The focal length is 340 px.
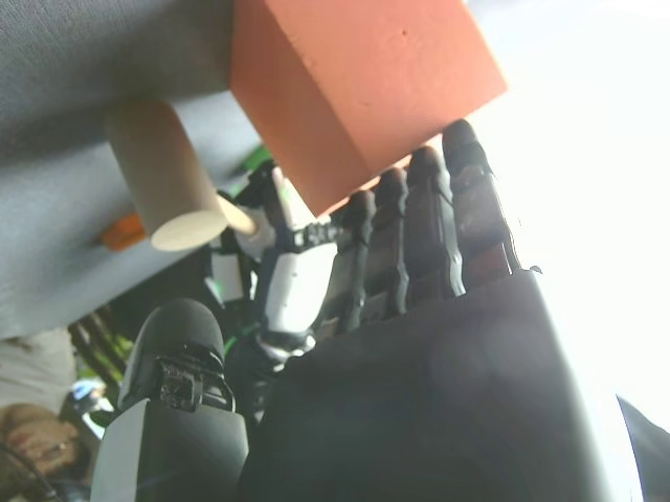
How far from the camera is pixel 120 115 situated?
0.551 feet

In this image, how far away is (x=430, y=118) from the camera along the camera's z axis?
0.143 m

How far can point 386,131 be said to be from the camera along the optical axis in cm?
14.2
